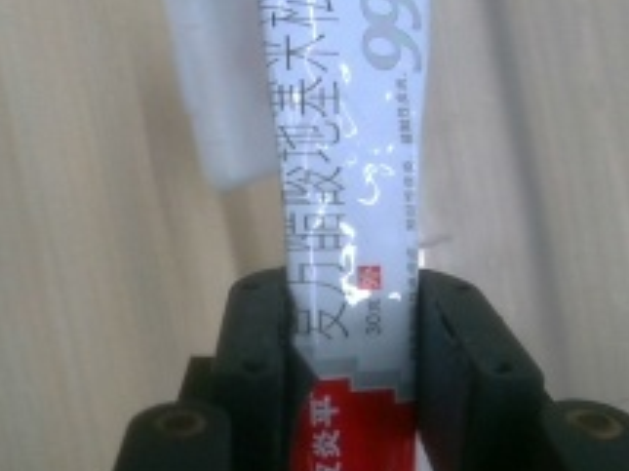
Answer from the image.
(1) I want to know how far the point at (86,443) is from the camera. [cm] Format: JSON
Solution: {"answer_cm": 23.5}
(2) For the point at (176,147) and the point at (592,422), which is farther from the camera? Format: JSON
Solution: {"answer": "point at (176,147)"}
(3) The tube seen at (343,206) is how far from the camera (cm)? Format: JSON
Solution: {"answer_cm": 9.0}
